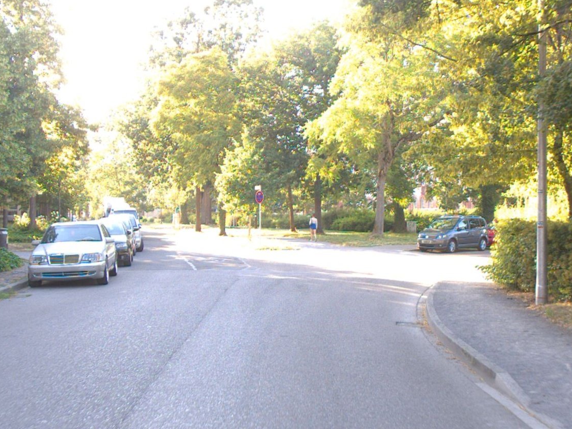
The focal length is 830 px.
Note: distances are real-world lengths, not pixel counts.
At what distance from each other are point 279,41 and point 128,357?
173 ft

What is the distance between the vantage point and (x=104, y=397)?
23.0 feet

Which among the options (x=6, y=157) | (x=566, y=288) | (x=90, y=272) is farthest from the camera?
(x=6, y=157)

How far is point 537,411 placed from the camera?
697 centimetres

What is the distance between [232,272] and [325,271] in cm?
272

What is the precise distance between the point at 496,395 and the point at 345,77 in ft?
135

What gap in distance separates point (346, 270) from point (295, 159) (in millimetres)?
34116

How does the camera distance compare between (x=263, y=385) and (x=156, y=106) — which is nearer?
(x=263, y=385)

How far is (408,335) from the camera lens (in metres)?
11.6

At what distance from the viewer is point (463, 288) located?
1759cm

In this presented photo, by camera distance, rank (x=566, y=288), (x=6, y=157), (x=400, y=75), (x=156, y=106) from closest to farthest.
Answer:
(x=566, y=288) < (x=6, y=157) < (x=400, y=75) < (x=156, y=106)

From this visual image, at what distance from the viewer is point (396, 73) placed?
41748 mm

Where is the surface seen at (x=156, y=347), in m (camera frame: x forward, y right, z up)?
(9.73, -1.52, -1.48)

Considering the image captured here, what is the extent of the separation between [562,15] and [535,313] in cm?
555

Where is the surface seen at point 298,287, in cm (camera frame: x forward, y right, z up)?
(1837, 28, -154)

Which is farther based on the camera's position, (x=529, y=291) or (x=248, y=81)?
(x=248, y=81)

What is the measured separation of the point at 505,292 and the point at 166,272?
34.0ft

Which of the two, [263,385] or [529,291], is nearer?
[263,385]

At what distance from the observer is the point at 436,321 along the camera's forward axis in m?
12.5

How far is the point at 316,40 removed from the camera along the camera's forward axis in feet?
188

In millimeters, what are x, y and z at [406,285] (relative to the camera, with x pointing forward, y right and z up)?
(19764, 2882, -1606)

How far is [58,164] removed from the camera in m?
41.5

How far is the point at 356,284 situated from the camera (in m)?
19.8
